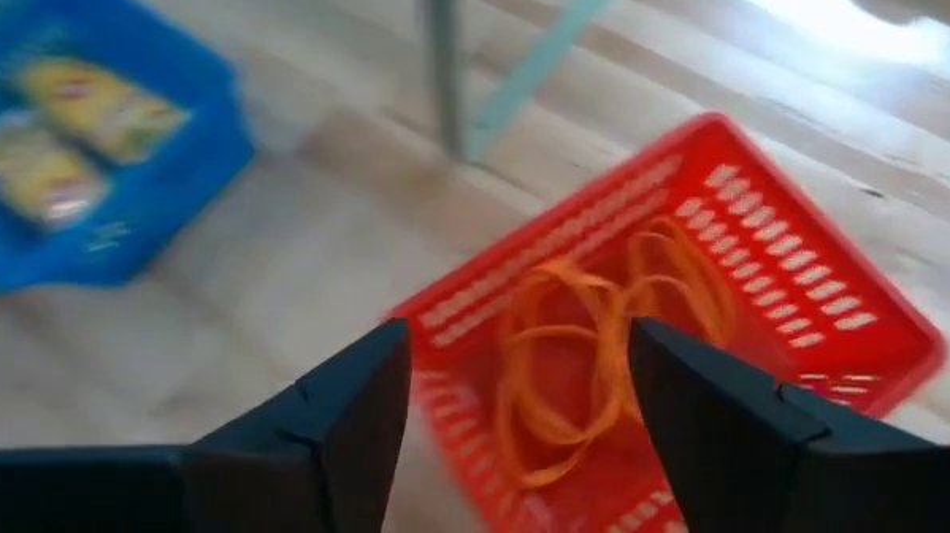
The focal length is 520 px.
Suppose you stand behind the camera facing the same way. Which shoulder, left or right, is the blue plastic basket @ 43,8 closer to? left
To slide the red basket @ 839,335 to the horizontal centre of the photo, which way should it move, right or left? left
